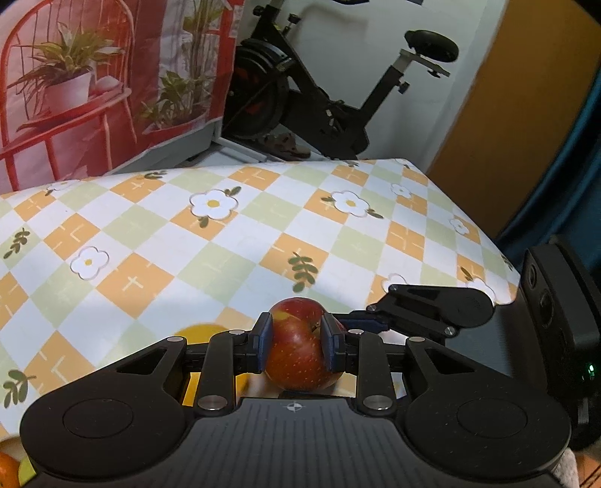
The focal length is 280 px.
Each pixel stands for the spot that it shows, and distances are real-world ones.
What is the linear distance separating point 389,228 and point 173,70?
0.856 metres

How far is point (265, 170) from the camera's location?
1.260ft

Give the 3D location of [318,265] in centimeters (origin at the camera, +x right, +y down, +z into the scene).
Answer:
(2.4, 1.2, 28.3)

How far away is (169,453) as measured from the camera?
0.042 metres

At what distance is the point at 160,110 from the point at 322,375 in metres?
0.961

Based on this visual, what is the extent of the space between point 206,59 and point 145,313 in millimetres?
993

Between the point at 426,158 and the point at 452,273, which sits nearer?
the point at 452,273

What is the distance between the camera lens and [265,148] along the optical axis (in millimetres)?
1304

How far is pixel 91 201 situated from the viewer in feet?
0.882

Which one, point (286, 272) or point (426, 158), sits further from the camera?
point (426, 158)

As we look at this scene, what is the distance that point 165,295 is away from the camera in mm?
221

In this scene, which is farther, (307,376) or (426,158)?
(426,158)

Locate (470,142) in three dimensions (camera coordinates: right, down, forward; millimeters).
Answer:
(489, -311, 628)

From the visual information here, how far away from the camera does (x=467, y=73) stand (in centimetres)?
87.2

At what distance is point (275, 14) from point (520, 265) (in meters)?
1.281

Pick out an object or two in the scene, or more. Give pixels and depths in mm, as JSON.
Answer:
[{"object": "exercise bike", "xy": [319, 105], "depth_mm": 939}, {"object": "red apple", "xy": [297, 349], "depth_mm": 152}, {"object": "flowered cloth", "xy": [225, 244], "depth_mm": 275}]

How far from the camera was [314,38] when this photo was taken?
1053 millimetres

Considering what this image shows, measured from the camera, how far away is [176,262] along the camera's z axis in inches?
9.65
